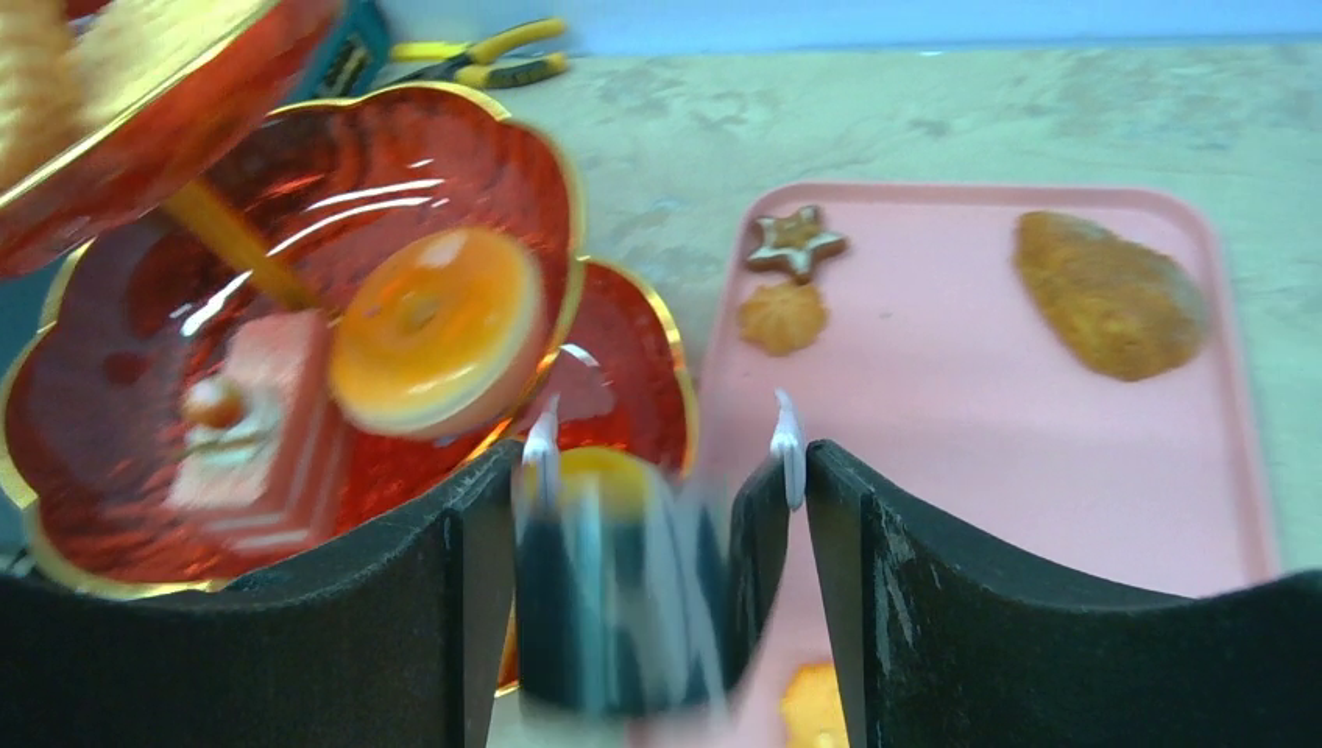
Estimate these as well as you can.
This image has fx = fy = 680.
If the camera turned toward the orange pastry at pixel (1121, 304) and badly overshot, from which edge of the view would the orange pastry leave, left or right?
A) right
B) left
B)
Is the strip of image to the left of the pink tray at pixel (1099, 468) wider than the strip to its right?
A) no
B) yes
B)
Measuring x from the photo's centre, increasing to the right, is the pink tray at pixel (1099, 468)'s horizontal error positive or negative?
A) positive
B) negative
A)
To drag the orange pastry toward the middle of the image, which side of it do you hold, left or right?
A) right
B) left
B)
